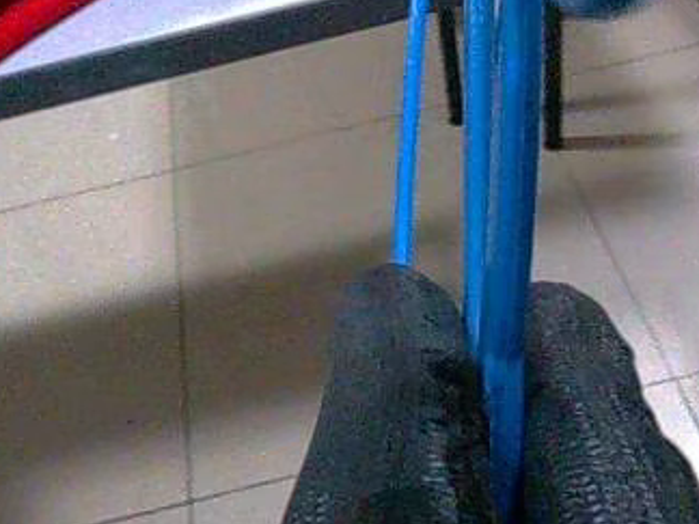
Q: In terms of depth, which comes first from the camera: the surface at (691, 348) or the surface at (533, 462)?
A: The surface at (533, 462)
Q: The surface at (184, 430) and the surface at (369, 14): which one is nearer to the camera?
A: The surface at (369, 14)
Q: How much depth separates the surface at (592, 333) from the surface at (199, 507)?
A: 35.4 in
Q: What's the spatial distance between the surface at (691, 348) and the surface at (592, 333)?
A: 39.1 in
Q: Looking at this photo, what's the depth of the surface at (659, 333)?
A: 39.7 in
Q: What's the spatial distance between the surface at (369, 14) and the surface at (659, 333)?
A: 31.7 in
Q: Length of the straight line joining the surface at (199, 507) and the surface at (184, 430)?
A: 4.1 in
